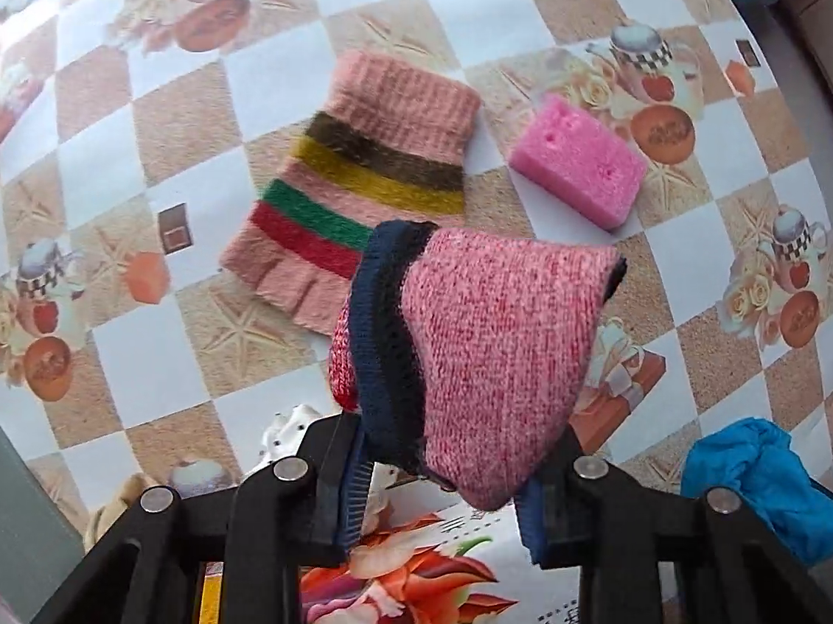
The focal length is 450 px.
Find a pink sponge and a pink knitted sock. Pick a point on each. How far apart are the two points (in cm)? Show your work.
Pink sponge: at (566, 150), depth ~ 22.5 cm
Pink knitted sock: at (500, 317), depth ~ 7.6 cm
Offset across the image ~ 9.0 cm
Depth offset = 22.5 - 7.6 = 14.9 cm
Total distance = sqrt(offset across the image**2 + depth offset**2) = sqrt(9.0**2 + 14.9**2) = 17.4 cm
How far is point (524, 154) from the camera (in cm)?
22.5
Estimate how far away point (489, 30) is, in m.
0.250
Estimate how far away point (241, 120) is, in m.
0.230
